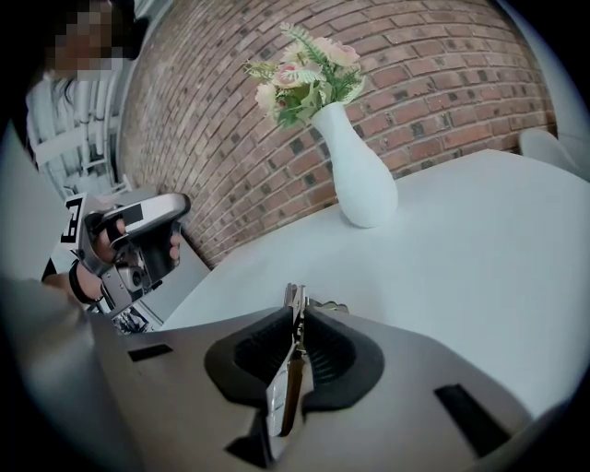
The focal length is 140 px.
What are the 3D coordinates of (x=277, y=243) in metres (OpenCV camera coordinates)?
(-0.069, 0.021, 0.465)

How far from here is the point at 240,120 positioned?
40.9cm

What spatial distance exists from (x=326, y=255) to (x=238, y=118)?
1.893ft

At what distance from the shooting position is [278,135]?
16.17 inches

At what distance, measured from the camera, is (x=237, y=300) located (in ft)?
0.957

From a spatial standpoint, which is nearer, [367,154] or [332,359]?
[332,359]

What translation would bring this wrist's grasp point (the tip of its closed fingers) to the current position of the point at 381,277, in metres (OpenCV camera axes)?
(0.110, -0.003, 0.047)

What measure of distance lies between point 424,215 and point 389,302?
17.4cm

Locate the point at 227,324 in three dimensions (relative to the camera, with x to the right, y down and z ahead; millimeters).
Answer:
(-41, 51, 69)

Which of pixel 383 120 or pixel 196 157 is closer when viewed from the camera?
pixel 383 120

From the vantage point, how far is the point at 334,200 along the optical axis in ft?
1.586

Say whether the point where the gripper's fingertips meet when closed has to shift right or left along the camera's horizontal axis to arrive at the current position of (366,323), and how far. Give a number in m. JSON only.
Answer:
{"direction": "right", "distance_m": 0.050}

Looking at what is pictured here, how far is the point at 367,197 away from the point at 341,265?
116 mm

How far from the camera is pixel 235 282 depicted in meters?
0.385

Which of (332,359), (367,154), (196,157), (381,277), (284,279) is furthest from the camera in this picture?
(196,157)

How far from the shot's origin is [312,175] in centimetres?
45.8

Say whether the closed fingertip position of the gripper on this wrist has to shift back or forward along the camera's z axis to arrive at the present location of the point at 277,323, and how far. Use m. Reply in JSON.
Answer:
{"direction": "back", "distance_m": 0.021}

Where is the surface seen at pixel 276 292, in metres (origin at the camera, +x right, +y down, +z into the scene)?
(-0.040, 0.102, 0.246)

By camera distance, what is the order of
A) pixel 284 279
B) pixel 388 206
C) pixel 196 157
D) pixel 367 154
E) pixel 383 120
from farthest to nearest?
pixel 196 157
pixel 383 120
pixel 284 279
pixel 388 206
pixel 367 154

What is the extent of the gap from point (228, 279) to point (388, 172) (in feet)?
1.705

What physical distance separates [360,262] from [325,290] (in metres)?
0.066

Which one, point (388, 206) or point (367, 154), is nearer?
point (367, 154)

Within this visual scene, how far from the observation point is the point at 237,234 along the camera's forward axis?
2.469 ft

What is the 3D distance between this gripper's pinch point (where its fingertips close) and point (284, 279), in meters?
0.163

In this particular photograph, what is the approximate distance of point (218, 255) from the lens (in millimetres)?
960

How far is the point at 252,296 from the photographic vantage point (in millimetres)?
277

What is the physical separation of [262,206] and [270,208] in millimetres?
41
